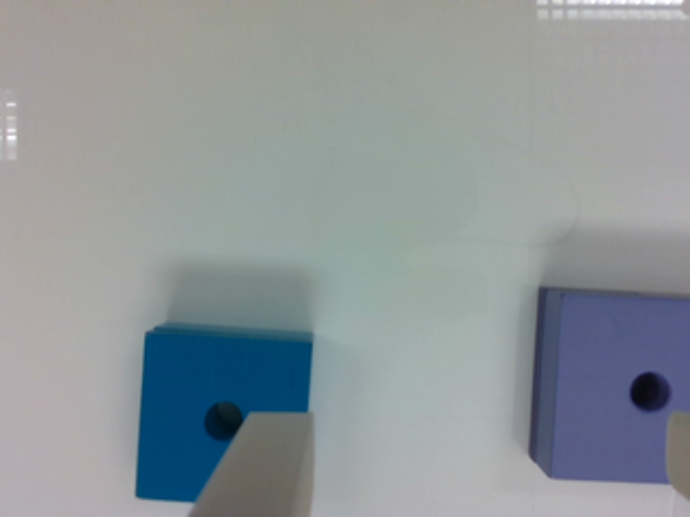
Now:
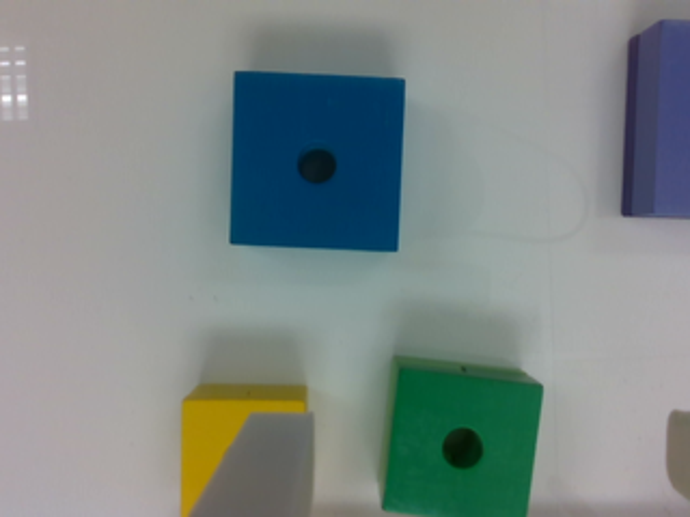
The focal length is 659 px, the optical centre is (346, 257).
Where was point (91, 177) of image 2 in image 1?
[10, 410]
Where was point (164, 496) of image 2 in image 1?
out of view
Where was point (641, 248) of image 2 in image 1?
[547, 489]
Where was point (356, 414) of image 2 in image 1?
out of view
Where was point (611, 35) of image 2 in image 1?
[520, 283]
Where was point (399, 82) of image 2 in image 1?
[306, 346]
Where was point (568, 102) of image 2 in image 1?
[477, 345]
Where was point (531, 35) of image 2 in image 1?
[443, 281]
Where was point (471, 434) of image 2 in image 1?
out of view
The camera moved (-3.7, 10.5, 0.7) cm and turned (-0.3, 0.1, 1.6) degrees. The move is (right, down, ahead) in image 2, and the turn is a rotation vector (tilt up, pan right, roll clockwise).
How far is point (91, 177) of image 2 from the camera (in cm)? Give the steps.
In image 1: (10, 410)
Lens distortion: small
Without the rotation = (10, 410) rotated by (0.3, -0.1, -1.6) degrees = (13, 416)
Disparity in y = 416 - 177 = 239 px
Pixels from centre = 416 - 257 = 159 px
Depth = (focal length * move down - pixels from centre * move ahead) / disparity = (659 * 10.5 - 159 * 0.7) / 239 = (6919.5 - 111.3) / 239 = 6808.2 / 239 = 28.5 cm
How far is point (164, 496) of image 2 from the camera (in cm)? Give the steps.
In image 1: out of view, so can't triangulate
Depth by eye: about 29.3 cm
